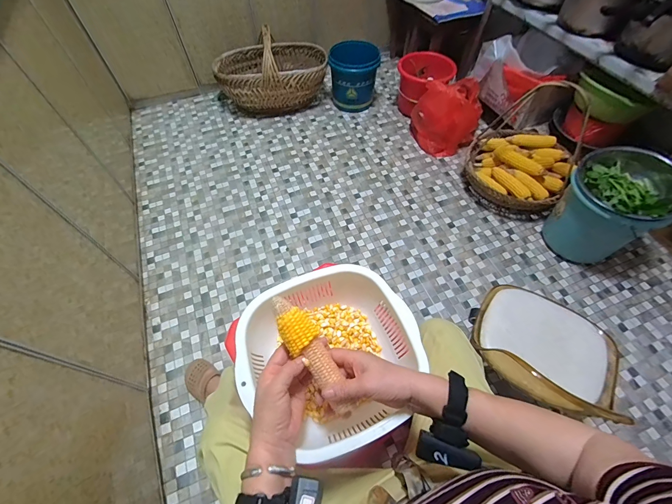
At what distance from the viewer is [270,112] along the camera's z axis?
1.648 m

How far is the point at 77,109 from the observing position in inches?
41.18

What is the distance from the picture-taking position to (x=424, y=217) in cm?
134.5

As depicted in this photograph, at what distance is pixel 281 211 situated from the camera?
135.9 centimetres

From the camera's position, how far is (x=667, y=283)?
44.41 inches

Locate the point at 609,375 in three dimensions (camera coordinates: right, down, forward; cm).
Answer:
(71.4, 32.3, 82.2)

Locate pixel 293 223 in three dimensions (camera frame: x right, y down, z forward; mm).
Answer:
(-179, -119, 1325)

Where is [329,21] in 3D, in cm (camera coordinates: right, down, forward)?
(-3.7, -129.2, 176.6)

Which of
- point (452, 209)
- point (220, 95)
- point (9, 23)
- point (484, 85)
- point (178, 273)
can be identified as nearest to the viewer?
point (9, 23)

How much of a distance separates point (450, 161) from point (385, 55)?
96.4 cm

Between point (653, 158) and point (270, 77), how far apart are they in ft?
4.919

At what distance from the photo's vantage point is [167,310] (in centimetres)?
112.8

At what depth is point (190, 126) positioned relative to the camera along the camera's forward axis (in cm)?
163.8

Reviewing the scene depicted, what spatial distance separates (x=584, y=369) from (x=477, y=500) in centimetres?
73.7

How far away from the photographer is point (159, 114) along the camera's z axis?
5.547ft

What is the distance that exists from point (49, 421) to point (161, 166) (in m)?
1.214

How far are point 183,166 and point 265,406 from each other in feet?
4.630

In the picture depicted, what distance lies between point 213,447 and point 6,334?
0.414 m

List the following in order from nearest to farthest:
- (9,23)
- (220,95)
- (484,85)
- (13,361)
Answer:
(13,361) → (9,23) → (484,85) → (220,95)

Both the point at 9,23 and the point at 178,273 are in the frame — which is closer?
the point at 9,23

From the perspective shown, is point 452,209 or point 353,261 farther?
point 452,209

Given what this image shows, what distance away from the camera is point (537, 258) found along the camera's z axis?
4.006 ft
